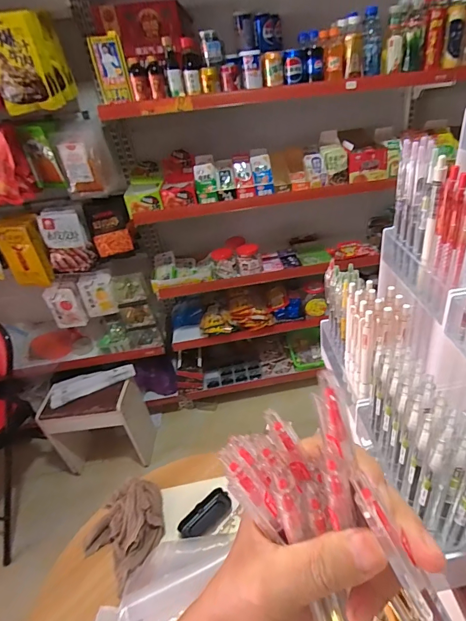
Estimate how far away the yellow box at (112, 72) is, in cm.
117.8
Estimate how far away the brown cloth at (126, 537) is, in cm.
73.5
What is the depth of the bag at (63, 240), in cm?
141.6
